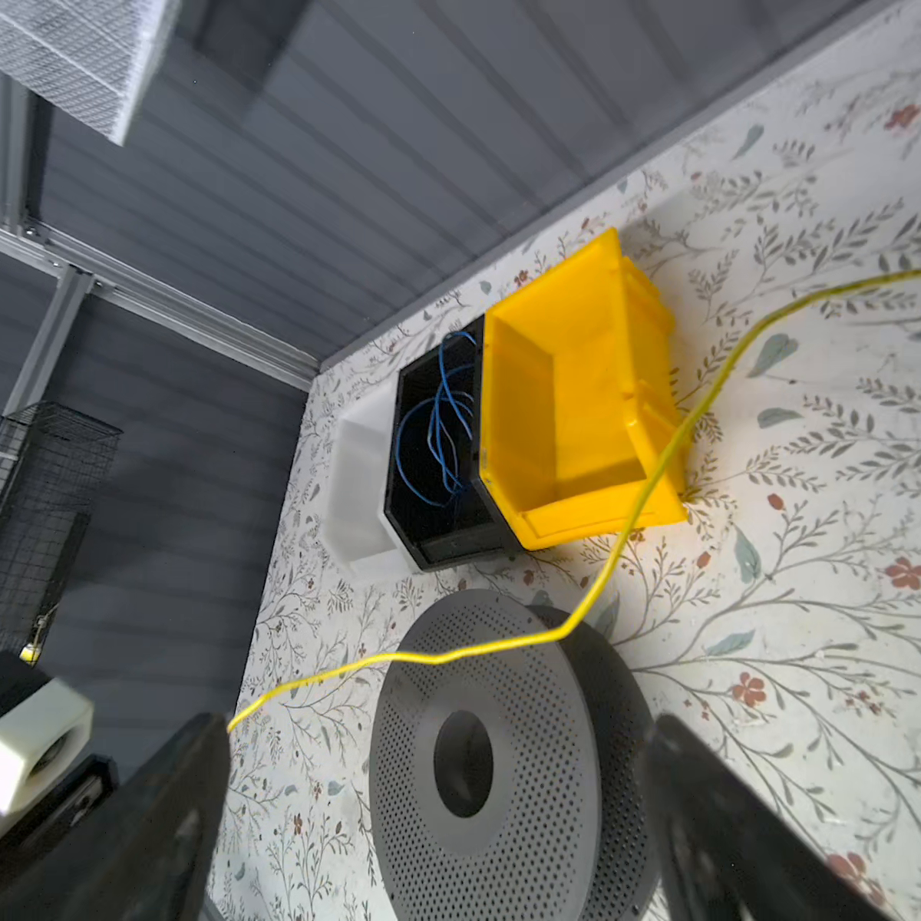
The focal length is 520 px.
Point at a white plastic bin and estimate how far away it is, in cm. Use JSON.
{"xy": [357, 535], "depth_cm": 56.6}
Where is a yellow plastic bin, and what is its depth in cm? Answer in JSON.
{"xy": [577, 424], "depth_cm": 41.5}
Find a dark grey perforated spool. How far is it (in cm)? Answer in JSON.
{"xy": [505, 861], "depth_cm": 27.8}
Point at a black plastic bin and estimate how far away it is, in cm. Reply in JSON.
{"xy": [454, 535], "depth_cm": 42.8}
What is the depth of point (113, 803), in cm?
7.1
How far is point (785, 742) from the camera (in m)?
0.254
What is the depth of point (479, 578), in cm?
45.4
